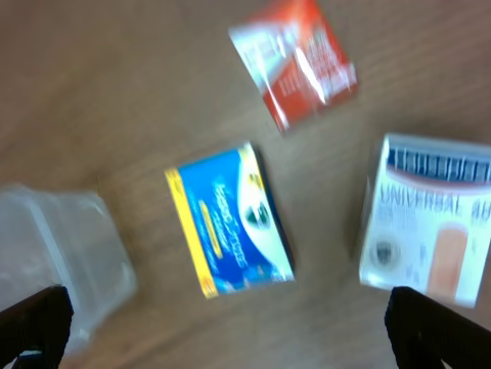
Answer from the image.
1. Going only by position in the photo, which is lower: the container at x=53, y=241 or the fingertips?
the fingertips
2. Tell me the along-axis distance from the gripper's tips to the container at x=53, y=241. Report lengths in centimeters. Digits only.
13.5
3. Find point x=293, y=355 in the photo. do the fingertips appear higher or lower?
higher
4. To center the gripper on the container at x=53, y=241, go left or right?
left
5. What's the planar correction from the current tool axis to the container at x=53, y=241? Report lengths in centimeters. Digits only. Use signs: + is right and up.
-12.9, -7.2
